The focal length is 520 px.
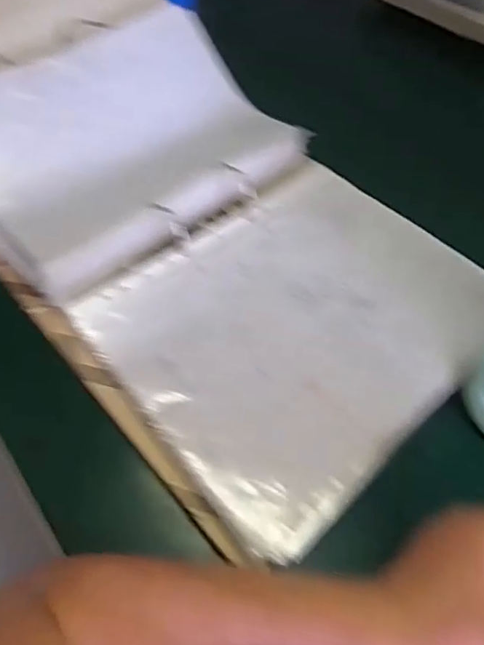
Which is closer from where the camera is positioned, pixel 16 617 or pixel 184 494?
pixel 16 617

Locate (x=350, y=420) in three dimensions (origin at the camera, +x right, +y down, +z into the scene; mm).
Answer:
(78, 71, 404)

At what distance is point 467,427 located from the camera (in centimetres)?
41.3

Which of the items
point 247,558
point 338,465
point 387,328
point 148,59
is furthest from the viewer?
point 148,59

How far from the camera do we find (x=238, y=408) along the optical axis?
0.404m

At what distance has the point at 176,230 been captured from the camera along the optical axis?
0.449m

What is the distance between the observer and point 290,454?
0.387 m

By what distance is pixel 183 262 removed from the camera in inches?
18.18

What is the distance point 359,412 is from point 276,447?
68mm

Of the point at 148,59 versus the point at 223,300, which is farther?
the point at 148,59

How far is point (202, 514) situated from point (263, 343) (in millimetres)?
139

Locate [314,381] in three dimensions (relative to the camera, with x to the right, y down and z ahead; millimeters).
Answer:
(55, 44, 423)

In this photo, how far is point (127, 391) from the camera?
41.1 centimetres

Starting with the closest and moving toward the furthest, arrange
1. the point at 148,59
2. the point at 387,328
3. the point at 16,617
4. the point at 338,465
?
the point at 16,617 → the point at 338,465 → the point at 387,328 → the point at 148,59

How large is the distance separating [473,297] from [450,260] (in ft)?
0.138

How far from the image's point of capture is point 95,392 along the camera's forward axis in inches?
16.26

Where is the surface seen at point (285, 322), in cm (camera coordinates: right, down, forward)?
(3.5, -0.2, 44.7)

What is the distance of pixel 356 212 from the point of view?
1.650ft

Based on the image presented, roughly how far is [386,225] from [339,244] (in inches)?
1.88

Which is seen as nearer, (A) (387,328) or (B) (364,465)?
(B) (364,465)

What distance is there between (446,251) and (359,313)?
98mm

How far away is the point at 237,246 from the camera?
0.481 m

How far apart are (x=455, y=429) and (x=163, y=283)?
0.839 ft
